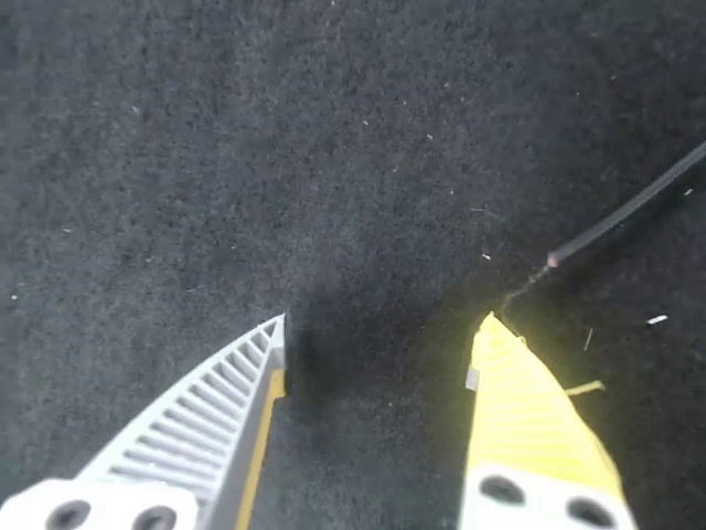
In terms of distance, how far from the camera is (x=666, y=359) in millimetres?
126

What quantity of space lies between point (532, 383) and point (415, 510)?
2.08 inches

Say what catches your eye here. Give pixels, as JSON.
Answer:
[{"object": "cable", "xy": [629, 211]}]

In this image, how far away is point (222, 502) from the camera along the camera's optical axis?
7.4 centimetres

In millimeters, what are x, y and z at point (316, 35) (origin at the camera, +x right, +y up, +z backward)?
(-6, 53, -122)

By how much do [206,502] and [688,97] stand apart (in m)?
0.137

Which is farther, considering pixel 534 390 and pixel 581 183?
pixel 581 183

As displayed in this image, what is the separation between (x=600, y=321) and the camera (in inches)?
4.94

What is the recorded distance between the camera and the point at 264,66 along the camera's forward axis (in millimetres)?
122

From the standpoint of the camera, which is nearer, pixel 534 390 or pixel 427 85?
pixel 534 390

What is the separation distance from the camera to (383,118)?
0.403 feet

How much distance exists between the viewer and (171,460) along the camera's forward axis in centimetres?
7.9

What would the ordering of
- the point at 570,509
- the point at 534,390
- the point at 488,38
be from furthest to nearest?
the point at 488,38, the point at 534,390, the point at 570,509

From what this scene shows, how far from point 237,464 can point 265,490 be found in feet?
0.179

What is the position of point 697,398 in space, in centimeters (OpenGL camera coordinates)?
(9.0, -3.5, -12.6)

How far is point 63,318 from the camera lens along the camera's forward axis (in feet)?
0.418

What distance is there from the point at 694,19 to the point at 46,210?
0.166m

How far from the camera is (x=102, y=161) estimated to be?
12.5 centimetres
